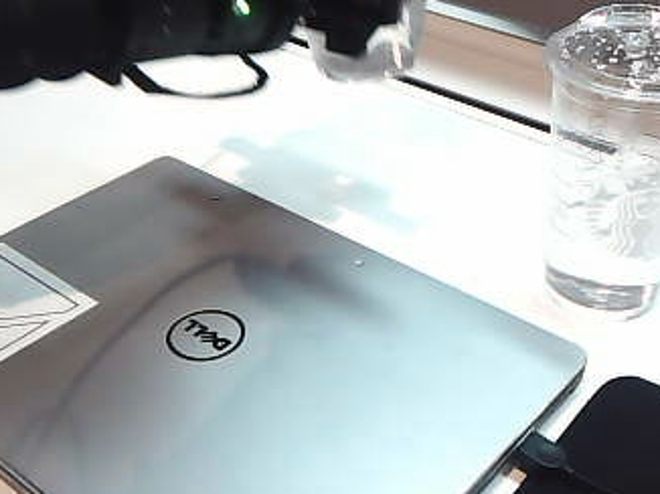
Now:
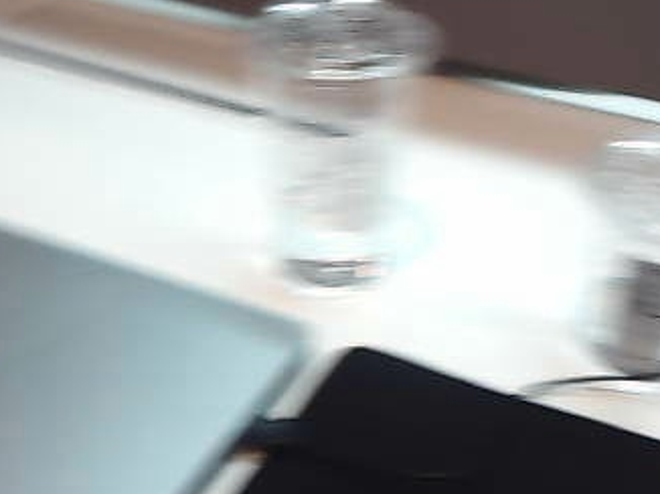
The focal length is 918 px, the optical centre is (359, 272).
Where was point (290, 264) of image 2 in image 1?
[559, 281]
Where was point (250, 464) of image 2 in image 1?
[512, 482]
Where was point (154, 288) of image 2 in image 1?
[425, 290]
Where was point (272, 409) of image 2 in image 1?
[544, 430]
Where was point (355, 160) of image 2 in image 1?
[645, 186]
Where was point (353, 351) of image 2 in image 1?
[627, 381]
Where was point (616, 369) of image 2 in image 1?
out of view
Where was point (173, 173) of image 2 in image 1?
[439, 175]
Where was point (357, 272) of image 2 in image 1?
[631, 298]
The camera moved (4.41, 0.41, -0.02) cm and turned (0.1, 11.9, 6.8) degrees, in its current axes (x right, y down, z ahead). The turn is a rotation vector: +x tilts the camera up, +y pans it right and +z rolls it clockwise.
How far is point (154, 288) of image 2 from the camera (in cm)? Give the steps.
Same point in image 1: (425, 290)
Lens distortion: small
Without the rotation = (425, 290) rotated by (-0.1, -11.9, -6.8) degrees = (236, 295)
Shift in x = 236 - 154 = 82 px
Pixels from centre = 236 - 359 = -123 px
Depth = (focal length * move right - pixels from centre * move ahead) / shift = (918 * 4.41 - (-123) * (-0.02)) / 82 = (4048.38 - 2.46) / 82 = 4045.92 / 82 = 49.3 cm
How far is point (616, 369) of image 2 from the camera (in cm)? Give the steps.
Same point in image 1: out of view, so can't triangulate
Estimated depth ~ 47.2 cm
